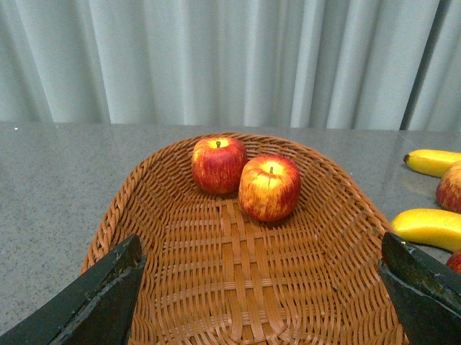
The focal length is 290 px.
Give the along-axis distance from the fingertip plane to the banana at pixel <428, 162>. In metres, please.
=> 0.311 metres
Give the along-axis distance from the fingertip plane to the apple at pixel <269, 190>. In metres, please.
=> 0.161 metres
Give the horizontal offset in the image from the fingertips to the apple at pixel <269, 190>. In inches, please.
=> right: 1.1 inches
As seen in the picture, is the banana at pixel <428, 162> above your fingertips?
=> yes
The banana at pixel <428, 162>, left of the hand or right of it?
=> right
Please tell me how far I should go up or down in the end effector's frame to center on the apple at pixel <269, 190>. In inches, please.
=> down: 3.4 inches
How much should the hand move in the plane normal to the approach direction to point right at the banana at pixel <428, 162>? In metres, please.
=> right: 0.295 metres, down: 0.133 metres
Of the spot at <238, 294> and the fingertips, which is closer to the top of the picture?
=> the fingertips
